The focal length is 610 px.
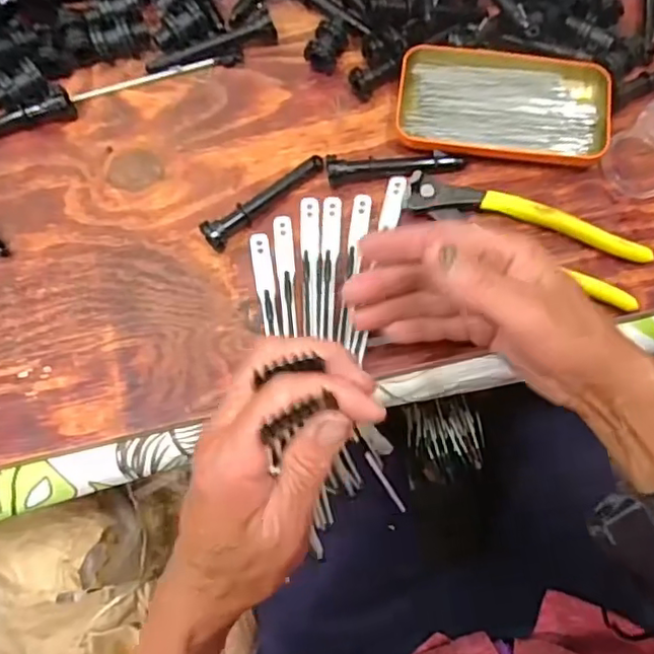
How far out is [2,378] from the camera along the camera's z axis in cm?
40.6

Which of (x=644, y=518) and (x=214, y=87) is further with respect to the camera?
(x=214, y=87)

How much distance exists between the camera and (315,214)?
426mm

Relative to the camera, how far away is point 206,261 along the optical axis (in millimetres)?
423

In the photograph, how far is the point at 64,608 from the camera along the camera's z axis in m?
0.733

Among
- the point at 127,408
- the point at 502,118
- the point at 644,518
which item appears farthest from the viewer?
the point at 502,118

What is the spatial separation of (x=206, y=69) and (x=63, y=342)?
0.217 m

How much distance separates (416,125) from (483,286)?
182 mm

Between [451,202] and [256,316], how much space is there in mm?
150

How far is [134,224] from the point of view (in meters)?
0.435

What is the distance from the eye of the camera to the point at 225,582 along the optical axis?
0.902 ft

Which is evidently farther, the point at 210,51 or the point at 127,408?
the point at 210,51

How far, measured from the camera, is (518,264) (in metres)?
0.316

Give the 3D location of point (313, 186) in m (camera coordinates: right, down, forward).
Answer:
(-0.007, -0.096, 0.435)

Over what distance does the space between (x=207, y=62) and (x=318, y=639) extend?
456mm

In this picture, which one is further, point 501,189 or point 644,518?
point 501,189

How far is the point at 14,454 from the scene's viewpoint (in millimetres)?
393

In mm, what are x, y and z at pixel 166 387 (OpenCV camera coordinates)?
(-100, 40, 400)

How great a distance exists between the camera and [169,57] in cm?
46.8

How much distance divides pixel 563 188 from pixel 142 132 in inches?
11.68

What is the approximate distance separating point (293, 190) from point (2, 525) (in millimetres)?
429

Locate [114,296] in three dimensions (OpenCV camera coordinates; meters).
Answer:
(-0.136, -0.018, 0.418)

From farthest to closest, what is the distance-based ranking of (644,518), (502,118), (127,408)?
(502,118), (127,408), (644,518)
